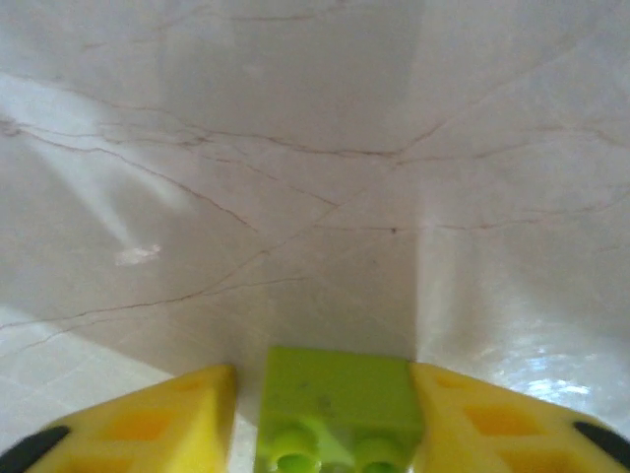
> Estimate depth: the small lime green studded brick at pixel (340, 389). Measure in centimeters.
7.8 cm.
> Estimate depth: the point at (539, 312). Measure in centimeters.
8.1 cm.
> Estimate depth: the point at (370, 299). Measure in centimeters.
8.0 cm.
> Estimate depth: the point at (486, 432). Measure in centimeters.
7.1 cm.
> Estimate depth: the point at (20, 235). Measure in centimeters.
7.5 cm.
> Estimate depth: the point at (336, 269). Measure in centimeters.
7.7 cm.
